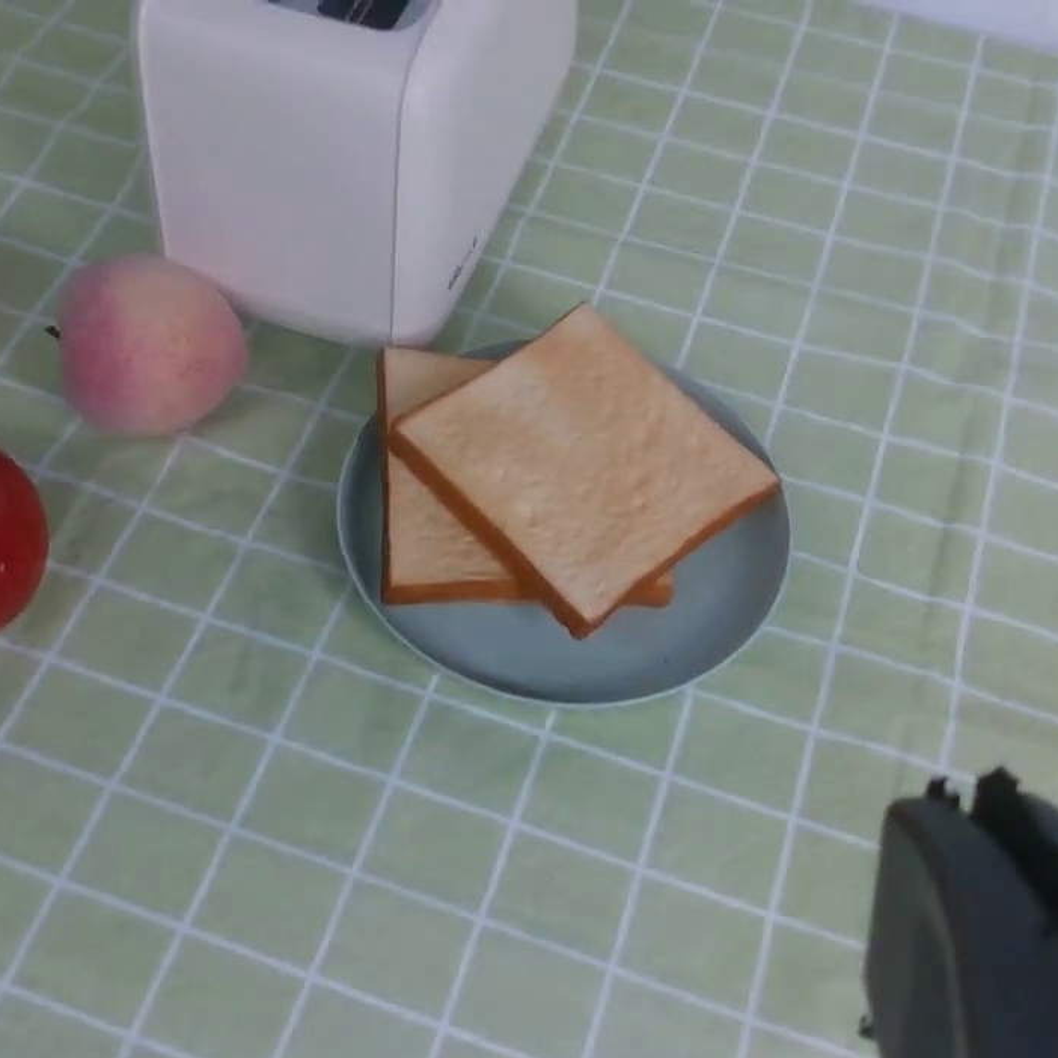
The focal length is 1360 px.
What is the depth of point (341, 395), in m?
0.617
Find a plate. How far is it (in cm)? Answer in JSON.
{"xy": [504, 645], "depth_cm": 54.3}
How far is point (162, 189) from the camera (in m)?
0.565
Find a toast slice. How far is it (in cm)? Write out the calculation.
Pixel: (571, 457)
Endpoints: (489, 369), (680, 560)
Size in the image = sqrt((680 - 489)**2 + (560 - 369)**2) = 270 px
Physical size ~ 11.1 cm
Depth = focal length * physical size / size in the image = 1360 * 11.1 / 270 = 55.9 cm
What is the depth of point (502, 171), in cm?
61.2
